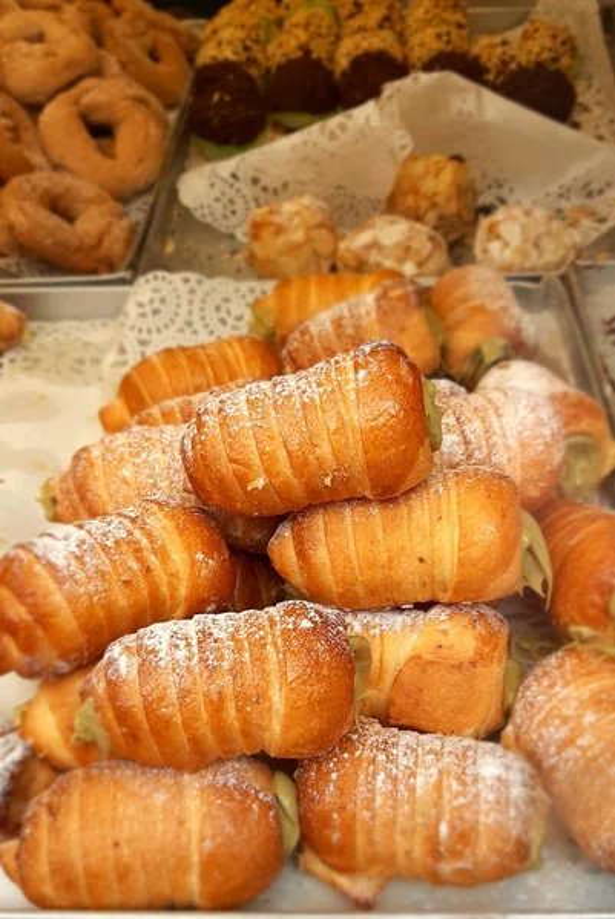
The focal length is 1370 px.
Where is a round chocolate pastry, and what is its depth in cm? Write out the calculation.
Location: (226, 104)
Opposite edges: (210, 65), (243, 144)
Size in the image = √((243 − 210)² + (144 − 65)²) = 86 px
True size ≈ 6.4 cm
Distance from the camera = focal length × true size / size in the image = 1370 × 6.4 / 86 = 102.0 cm
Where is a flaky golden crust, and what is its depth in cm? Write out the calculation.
Location: (229, 686)
Opposite edges: (97, 705), (351, 668)
Size in the image = √((351 − 97)² + (705 − 668)²) = 257 px
True size ≈ 10.6 cm
Distance from the camera = focal length × true size / size in the image = 1370 × 10.6 / 257 = 56.5 cm
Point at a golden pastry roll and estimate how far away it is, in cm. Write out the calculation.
Location: (416, 547)
Opposite edges: (272, 559), (542, 538)
Size in the image = √((542 − 272)² + (559 − 538)²) = 271 px
True size ≈ 11.9 cm
Distance from the camera = focal length × true size / size in the image = 1370 × 11.9 / 271 = 60.2 cm
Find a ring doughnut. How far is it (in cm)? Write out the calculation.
Location: (114, 129)
Opposite edges: (46, 106), (163, 158)
Size in the image = √((163 − 46)² + (158 − 106)²) = 128 px
True size ≈ 9.4 cm
Distance from the camera = focal length × true size / size in the image = 1370 × 9.4 / 128 = 100.6 cm
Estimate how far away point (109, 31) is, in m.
1.068
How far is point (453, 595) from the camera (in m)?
0.604
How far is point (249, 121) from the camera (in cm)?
102.1
